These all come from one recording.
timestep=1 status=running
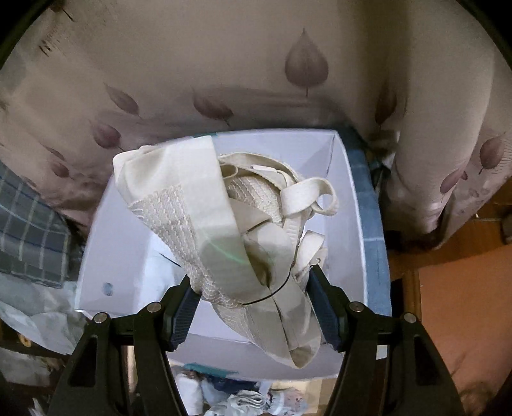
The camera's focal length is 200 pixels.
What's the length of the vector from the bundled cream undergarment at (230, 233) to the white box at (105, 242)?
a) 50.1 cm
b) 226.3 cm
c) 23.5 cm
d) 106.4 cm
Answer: c) 23.5 cm
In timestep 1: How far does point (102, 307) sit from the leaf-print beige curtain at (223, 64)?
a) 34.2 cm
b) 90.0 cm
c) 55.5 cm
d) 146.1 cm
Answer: a) 34.2 cm
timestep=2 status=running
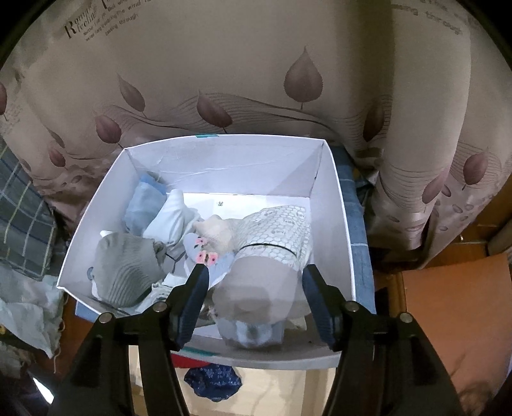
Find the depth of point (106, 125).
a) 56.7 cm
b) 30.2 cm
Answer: b) 30.2 cm
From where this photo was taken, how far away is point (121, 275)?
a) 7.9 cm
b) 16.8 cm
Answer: b) 16.8 cm
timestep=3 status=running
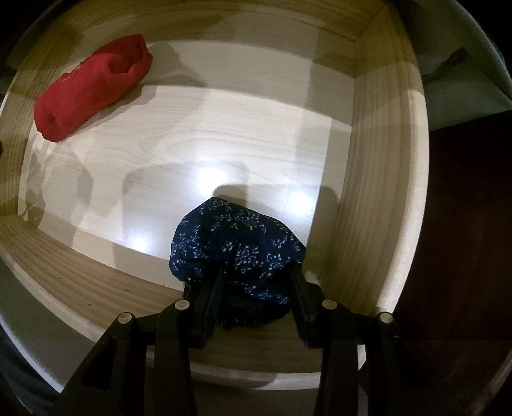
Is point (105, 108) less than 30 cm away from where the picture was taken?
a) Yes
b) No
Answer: a) Yes
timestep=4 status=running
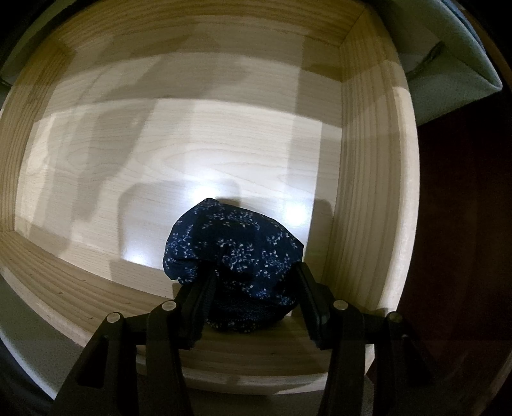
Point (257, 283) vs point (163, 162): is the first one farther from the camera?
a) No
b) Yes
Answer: a) No
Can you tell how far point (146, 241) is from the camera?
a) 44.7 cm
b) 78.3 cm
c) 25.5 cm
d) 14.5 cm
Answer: d) 14.5 cm
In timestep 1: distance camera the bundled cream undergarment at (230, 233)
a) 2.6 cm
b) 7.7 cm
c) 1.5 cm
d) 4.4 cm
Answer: b) 7.7 cm
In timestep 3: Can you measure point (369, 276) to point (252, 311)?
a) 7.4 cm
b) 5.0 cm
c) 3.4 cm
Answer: a) 7.4 cm
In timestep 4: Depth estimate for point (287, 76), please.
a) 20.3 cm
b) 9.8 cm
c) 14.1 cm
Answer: c) 14.1 cm
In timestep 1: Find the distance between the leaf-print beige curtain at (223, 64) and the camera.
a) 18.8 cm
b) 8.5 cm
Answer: a) 18.8 cm
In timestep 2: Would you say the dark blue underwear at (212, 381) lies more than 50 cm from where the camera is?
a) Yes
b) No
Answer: b) No
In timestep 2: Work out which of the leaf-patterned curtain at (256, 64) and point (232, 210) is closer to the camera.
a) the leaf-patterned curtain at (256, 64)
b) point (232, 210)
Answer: a) the leaf-patterned curtain at (256, 64)
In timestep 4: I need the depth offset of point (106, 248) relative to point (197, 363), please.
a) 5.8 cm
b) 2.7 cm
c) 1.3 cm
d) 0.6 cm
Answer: a) 5.8 cm
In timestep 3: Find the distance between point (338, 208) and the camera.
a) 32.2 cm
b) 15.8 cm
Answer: b) 15.8 cm
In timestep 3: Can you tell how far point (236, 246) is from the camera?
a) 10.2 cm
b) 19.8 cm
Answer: a) 10.2 cm
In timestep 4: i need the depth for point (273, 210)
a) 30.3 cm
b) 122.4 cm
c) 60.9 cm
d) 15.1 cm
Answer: d) 15.1 cm
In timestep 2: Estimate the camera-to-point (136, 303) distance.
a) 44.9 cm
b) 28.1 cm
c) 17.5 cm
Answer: c) 17.5 cm
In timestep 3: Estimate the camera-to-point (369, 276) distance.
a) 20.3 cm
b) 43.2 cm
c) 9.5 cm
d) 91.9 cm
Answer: c) 9.5 cm
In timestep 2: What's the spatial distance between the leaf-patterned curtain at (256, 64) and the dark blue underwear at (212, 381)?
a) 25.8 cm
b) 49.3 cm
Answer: b) 49.3 cm
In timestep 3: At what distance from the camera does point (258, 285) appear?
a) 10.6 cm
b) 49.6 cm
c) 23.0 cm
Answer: a) 10.6 cm
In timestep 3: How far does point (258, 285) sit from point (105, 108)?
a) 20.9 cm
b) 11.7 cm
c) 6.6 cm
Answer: a) 20.9 cm
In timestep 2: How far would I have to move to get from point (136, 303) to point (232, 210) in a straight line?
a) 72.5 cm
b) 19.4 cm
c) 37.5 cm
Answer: b) 19.4 cm
